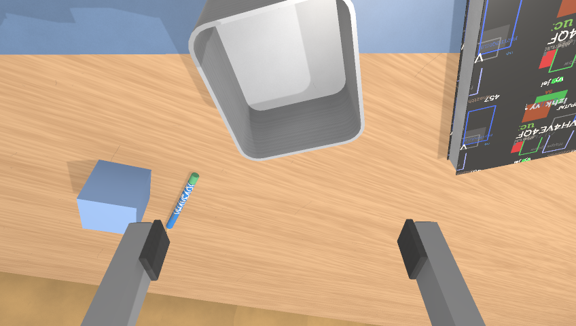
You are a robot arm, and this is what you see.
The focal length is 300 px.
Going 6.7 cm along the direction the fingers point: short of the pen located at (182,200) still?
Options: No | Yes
Yes
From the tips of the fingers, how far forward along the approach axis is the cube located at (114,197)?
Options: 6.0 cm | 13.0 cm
13.0 cm
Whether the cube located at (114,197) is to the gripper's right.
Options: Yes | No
No
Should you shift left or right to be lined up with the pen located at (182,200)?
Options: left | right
left
